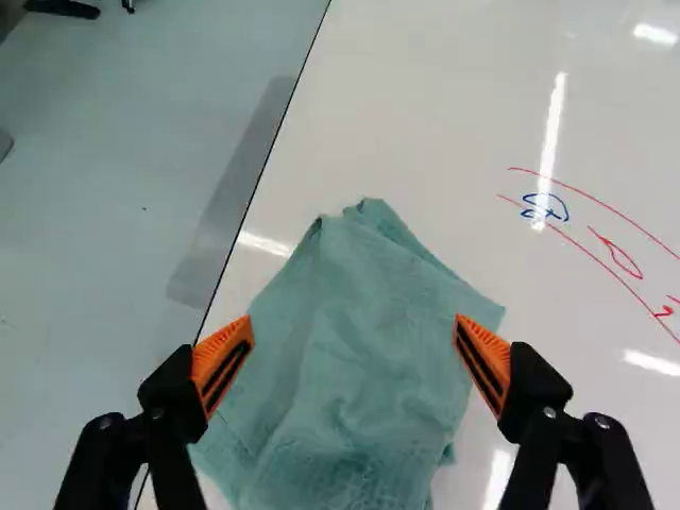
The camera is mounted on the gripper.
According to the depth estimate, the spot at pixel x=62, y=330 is 97 cm from the camera.
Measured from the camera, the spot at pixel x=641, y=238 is 23 cm away.
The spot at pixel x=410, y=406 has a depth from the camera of 16 cm.
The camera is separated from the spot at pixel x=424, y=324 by 19 cm.
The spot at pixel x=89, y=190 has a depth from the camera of 112 cm.
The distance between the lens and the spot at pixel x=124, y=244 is 105 cm.
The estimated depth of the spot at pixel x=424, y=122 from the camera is 26 cm.
